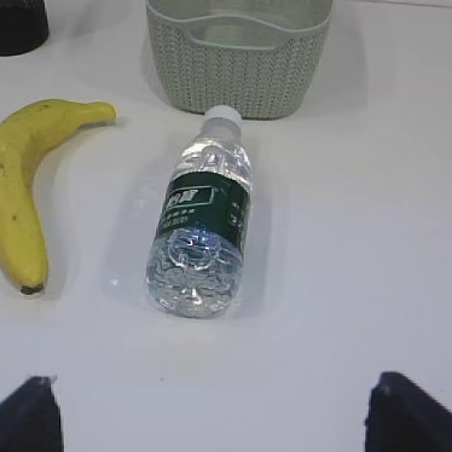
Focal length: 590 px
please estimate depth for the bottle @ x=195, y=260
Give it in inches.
The distance between the lens and the bottle @ x=195, y=260 is 14.0in.
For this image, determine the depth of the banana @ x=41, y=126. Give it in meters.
From the viewpoint of this photo, the banana @ x=41, y=126 is 0.463m away.
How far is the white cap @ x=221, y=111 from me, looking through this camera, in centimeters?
From the viewpoint of this photo, the white cap @ x=221, y=111 is 46.1cm away.
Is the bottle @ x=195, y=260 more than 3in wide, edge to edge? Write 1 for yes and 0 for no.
0
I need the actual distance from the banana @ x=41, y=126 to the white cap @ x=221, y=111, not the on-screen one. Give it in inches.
The distance separating the banana @ x=41, y=126 and the white cap @ x=221, y=111 is roughly 5.5in.
